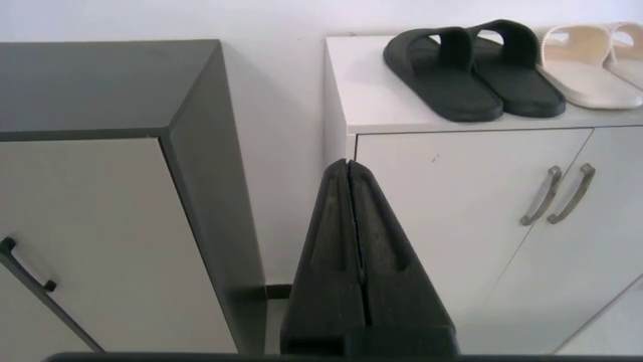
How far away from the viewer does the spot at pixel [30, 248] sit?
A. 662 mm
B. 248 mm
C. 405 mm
C
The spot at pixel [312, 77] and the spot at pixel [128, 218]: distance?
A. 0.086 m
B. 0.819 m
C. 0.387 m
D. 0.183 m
C
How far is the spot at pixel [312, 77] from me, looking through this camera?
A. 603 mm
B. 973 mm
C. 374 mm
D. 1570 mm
A
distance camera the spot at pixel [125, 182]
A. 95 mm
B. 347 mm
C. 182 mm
B
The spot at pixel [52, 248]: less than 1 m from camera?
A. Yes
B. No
A
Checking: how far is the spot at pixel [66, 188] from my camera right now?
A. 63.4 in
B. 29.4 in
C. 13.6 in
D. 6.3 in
C
